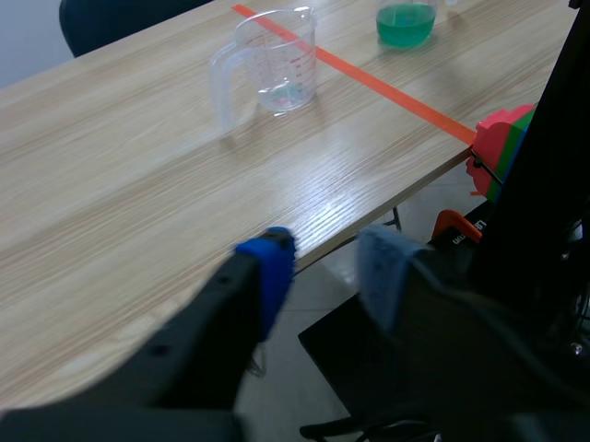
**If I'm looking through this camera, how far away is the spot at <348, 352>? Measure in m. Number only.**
0.476

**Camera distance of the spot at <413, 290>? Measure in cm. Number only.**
11.1

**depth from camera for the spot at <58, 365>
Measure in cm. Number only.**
27.6

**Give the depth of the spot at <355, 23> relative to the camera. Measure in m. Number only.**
0.549

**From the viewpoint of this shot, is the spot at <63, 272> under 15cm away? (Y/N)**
N.

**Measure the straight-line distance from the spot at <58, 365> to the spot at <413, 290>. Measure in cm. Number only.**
28.9

